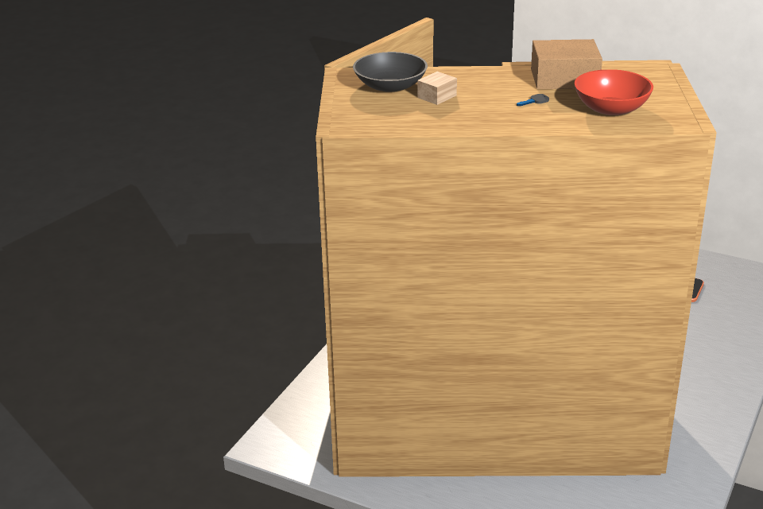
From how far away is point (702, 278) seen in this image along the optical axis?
2.196m

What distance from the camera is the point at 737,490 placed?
2.883m

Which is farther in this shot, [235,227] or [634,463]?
[235,227]

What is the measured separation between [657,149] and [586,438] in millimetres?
477

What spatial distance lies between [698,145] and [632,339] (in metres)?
0.304

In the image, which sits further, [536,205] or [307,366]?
[307,366]

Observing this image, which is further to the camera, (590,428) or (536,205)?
(590,428)

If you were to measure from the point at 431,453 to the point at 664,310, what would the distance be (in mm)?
406

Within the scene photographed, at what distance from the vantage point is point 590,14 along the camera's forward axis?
248.0cm

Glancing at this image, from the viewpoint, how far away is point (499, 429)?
1699 mm

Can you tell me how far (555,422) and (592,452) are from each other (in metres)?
0.082

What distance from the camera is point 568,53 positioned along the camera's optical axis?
61.40 inches

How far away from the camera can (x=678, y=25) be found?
2404mm

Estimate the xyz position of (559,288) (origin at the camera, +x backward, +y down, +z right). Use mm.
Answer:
(-1567, 46, 241)

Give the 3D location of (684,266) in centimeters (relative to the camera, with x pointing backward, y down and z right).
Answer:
(-154.7, 1.6, 40.5)

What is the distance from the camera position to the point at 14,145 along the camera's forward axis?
4596 millimetres

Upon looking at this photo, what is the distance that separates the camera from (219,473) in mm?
2968
